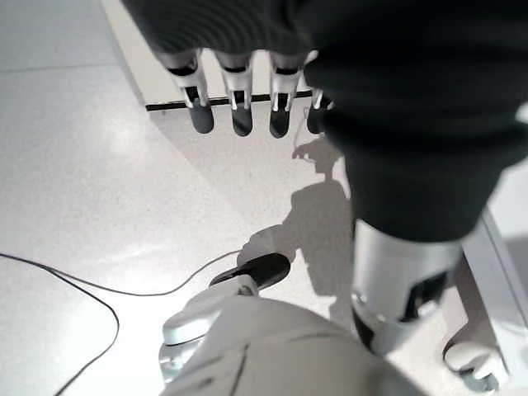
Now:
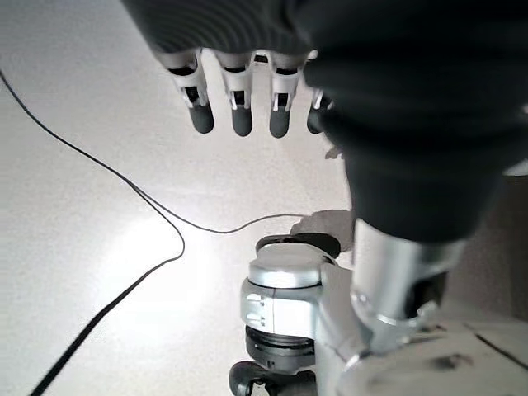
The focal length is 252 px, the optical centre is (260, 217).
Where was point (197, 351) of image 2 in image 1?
out of view
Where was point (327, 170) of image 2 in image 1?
[257, 193]
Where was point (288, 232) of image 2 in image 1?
[235, 265]
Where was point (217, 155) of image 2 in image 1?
[143, 210]
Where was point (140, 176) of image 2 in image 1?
[62, 257]
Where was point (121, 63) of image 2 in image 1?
[10, 144]
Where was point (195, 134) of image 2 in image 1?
[113, 195]
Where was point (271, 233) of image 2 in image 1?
[221, 270]
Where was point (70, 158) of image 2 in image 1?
out of view
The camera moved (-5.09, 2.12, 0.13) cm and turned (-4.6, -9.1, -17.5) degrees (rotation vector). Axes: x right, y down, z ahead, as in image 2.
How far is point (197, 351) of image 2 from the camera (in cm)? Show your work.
In image 1: out of view, so can't triangulate
Estimated depth ≈ 56.0 cm
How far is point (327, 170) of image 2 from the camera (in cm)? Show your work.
In image 1: (257, 193)
Lens distortion: small
Without the rotation = (257, 193) rotated by (4.6, 9.1, 17.5) degrees = (308, 179)
Parallax in x = 308 - 327 = -19 px
Pixels from centre = 308 - 260 = 48 px
Depth = (focal length × move right - pixels from centre × move ahead) / parallax = (252 × (-5.09) - 48 × 0.13) / (-19) = (-1282.68 - 6.24) / (-19) = -1288.92 / (-19) = 67.8 cm
